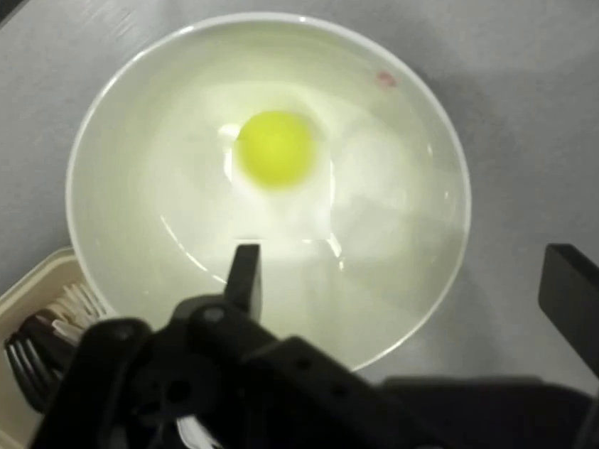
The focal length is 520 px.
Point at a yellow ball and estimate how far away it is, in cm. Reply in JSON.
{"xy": [275, 150], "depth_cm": 25.0}
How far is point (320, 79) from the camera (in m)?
0.253
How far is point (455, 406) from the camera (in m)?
0.090
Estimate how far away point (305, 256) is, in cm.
29.6
